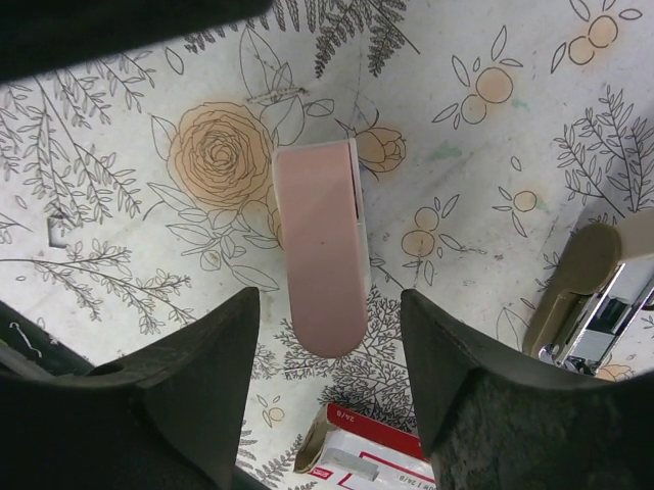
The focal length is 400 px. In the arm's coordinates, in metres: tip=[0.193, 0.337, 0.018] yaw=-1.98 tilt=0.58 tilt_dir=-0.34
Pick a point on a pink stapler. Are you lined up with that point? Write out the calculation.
Pink stapler: pixel (317, 179)
Where the gripper would land: (328, 299)
Error right in the image: about -0.002 m
Error up in the image: about 0.047 m
Image right, in the arm's axes = (cos(yaw), sin(yaw)) = (cos(-1.98), sin(-1.98)) = (-0.398, -0.917)
Image up, in the arm's axes = (-sin(yaw), cos(yaw)) = (0.917, -0.398)
Move = error right * image right + error up * image up = -0.002 * (-0.398, -0.917) + 0.047 * (0.917, -0.398) = (0.044, -0.017) m
Target = tip + move = (0.193, 0.337) + (0.044, -0.017) = (0.237, 0.320) m
Length of the move = sqrt(0.044^2 + (-0.017)^2) = 0.047 m
Lined up (within 0.02 m)? 0.047 >= 0.02, so no
